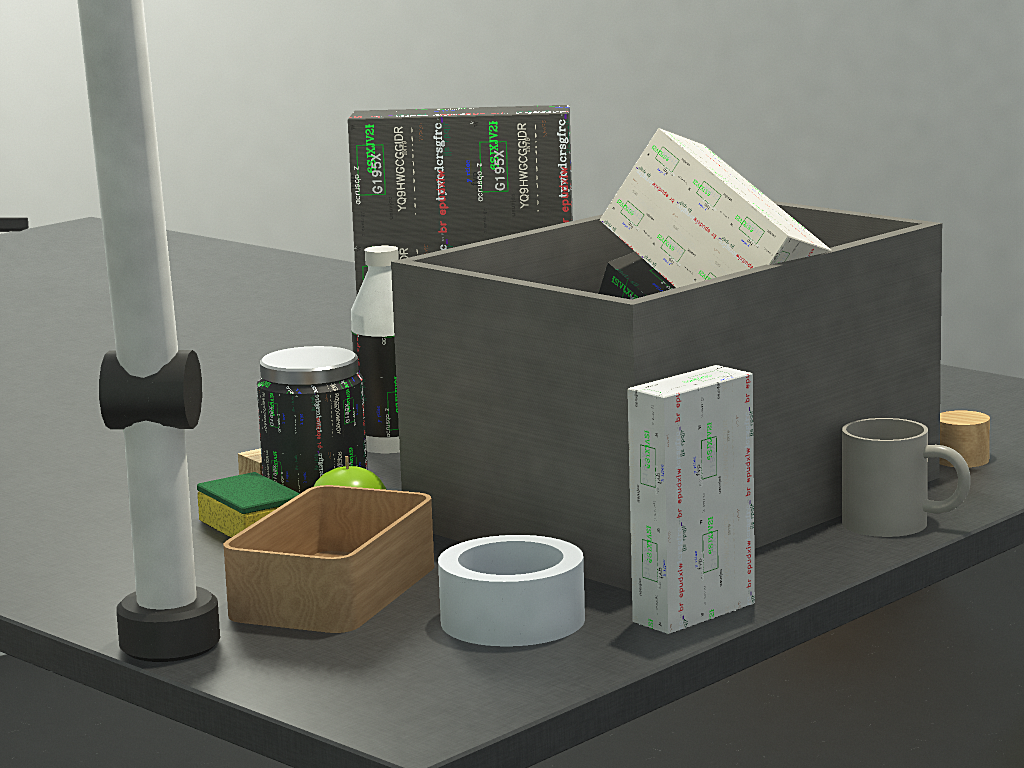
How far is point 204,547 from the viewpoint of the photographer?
1930 millimetres

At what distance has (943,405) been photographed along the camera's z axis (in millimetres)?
2270

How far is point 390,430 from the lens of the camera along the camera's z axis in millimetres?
2171

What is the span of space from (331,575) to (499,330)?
24.6 cm

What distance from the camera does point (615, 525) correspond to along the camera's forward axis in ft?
5.88

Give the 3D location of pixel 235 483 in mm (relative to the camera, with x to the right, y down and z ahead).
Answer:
(-228, 82, 1985)

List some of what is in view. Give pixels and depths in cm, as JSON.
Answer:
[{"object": "box", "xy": [700, 215], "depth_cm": 189.9}, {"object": "cylinder", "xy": [966, 436], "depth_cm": 206.6}]

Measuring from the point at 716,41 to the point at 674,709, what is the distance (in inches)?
63.44

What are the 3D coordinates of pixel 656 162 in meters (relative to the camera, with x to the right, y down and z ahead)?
(0.116, -0.178, 1.933)

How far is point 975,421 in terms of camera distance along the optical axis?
6.799 ft

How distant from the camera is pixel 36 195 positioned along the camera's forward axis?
414.4 cm

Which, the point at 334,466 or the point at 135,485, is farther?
the point at 334,466

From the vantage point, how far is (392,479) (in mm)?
2096

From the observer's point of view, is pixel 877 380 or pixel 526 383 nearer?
pixel 526 383

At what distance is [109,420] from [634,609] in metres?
0.40

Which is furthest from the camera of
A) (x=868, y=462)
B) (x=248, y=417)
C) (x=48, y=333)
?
(x=48, y=333)

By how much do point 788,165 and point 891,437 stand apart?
10.612 ft

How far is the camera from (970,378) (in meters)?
2.36
